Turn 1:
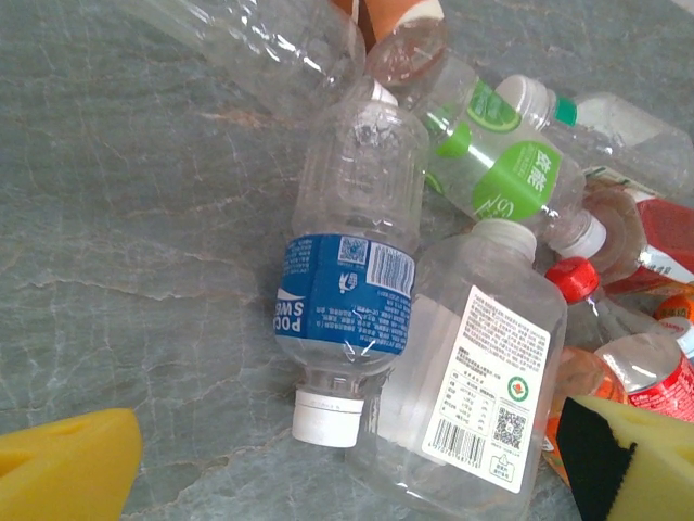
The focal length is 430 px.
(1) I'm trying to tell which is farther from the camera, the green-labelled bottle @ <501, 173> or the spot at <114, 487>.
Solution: The green-labelled bottle @ <501, 173>
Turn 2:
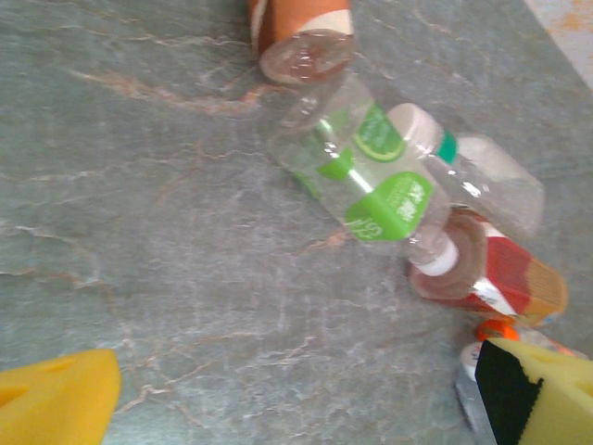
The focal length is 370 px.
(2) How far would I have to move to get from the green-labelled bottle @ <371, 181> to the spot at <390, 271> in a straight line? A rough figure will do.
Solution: Roughly 113mm
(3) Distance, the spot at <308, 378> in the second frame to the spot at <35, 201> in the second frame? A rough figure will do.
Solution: Roughly 194mm
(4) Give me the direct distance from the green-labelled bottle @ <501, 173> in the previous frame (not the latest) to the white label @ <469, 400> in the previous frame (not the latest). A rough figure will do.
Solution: Roughly 128mm
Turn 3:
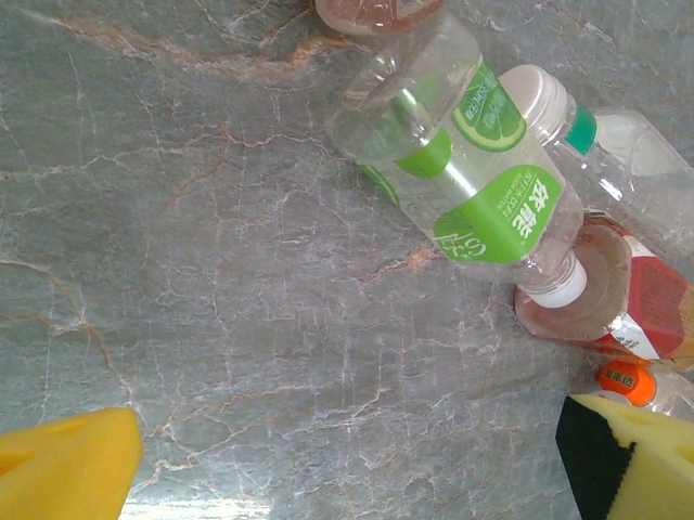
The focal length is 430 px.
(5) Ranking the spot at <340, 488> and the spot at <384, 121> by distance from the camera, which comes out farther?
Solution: The spot at <340, 488>
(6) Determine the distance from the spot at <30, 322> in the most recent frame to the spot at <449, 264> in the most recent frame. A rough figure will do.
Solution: Roughly 191mm
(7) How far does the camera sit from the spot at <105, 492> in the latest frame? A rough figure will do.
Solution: Roughly 83mm
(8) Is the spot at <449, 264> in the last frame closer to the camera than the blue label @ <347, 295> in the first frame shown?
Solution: No
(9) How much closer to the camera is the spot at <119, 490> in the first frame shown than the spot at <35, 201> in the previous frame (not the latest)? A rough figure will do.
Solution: 81mm
